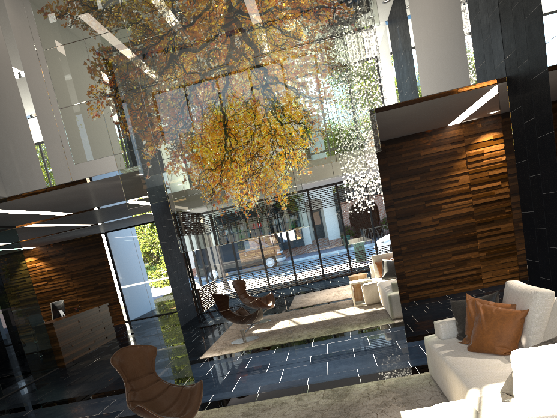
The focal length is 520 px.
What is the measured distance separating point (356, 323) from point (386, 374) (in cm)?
125

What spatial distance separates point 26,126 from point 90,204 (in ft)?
8.32

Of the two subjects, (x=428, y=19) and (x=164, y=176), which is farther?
(x=428, y=19)

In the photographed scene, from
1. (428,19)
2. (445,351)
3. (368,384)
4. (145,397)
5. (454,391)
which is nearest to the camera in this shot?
(454,391)

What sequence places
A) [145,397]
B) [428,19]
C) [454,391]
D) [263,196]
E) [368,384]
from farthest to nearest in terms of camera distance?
1. [428,19]
2. [263,196]
3. [368,384]
4. [145,397]
5. [454,391]

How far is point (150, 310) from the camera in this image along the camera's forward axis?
1594 cm

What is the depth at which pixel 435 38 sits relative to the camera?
640 cm

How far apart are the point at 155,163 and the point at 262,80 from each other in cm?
138

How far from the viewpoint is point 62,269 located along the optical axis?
52.1 feet

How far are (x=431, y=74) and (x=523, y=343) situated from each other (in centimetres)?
360

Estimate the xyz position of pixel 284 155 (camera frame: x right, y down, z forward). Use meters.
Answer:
(0.06, -0.52, 5.59)

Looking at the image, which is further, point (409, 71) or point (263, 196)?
point (409, 71)

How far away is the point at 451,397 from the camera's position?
382 centimetres

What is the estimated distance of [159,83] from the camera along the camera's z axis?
18.8ft

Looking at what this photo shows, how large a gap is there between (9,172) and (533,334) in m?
6.27

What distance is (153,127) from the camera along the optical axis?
5719mm

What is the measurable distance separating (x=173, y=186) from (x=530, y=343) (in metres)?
3.76

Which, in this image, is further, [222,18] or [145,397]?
[222,18]

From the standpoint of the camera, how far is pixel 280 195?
5.58 m

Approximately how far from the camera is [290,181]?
5574mm

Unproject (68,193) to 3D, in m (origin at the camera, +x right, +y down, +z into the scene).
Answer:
(-2.94, -0.20, 7.54)

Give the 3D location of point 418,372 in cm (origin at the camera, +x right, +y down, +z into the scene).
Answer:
(142, 162, 501)

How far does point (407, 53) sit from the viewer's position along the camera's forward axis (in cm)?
642
